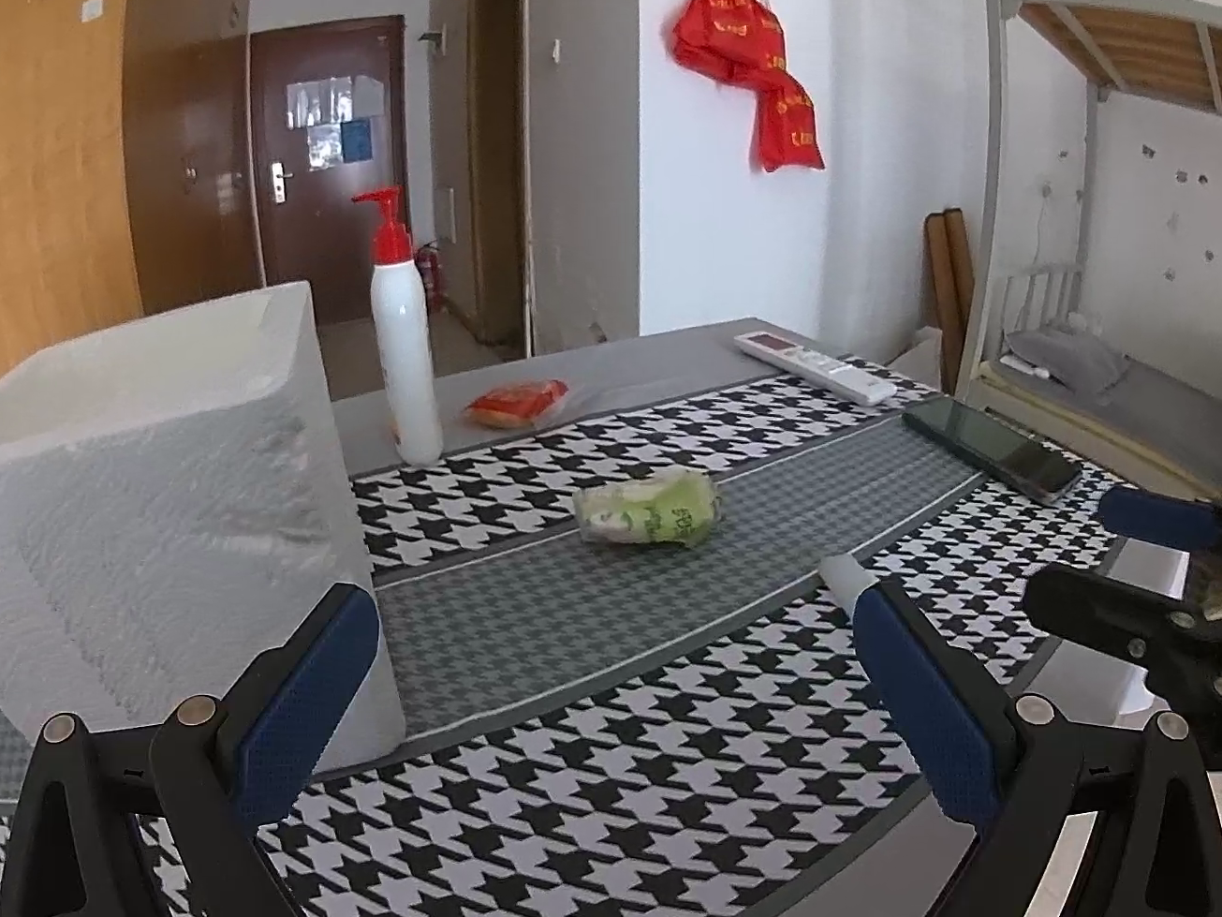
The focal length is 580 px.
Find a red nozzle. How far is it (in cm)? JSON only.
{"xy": [388, 246], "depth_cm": 36.1}
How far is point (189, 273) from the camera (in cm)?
144.6
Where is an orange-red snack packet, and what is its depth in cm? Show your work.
Position in the image: (513, 406)
Endpoints: (466, 411), (560, 402)
Size in the image = sqrt((560 - 466)**2 + (411 - 402)**2) = 94 px
True size ~ 7.9 cm
Distance = focal length * true size / size in the image = 580 * 7.9 / 94 = 48.7 cm
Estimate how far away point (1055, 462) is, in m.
0.373
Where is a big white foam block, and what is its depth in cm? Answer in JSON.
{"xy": [139, 512], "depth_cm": 11.8}
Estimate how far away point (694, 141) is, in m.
1.414
